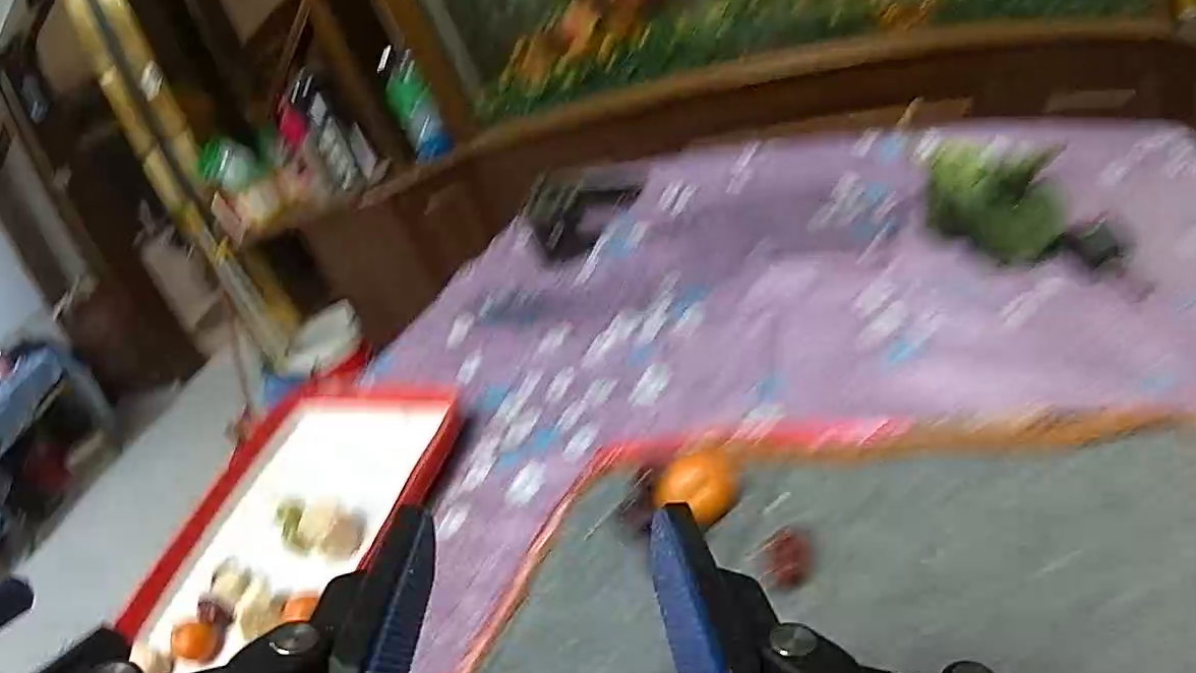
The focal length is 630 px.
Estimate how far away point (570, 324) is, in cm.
53.8
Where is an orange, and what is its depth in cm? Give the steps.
Location: (701, 477)
Edge pixels: (665, 468), (735, 499)
Apparent span = √((735 − 665)² + (499 − 468)²) = 77 px
True span ≈ 3.8 cm
Depth = focal length × true span / apparent span = 630 × 3.8 / 77 = 31.1 cm
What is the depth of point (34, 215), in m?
3.52
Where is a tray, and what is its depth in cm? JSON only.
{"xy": [373, 449], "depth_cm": 48.3}
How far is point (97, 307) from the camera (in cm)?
335.6
